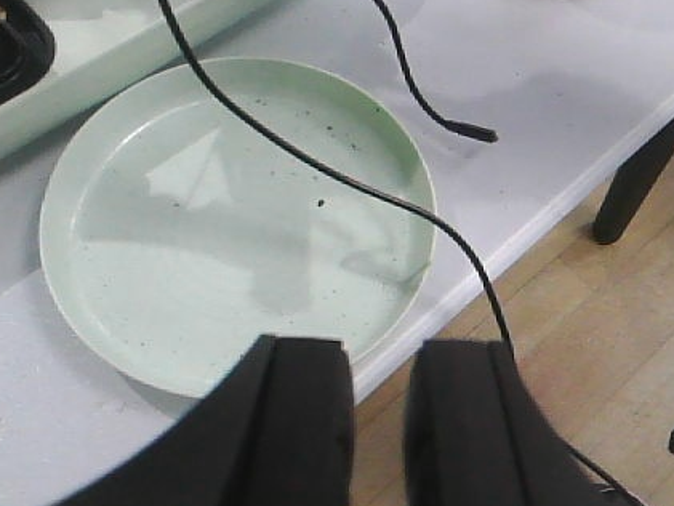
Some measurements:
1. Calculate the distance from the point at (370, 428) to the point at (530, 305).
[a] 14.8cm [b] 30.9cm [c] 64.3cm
b
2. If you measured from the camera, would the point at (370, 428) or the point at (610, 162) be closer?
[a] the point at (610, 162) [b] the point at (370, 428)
a
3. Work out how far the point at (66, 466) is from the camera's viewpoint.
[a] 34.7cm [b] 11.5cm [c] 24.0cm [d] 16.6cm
a
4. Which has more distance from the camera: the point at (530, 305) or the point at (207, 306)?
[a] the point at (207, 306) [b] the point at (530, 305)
b
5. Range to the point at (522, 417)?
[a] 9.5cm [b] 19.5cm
a
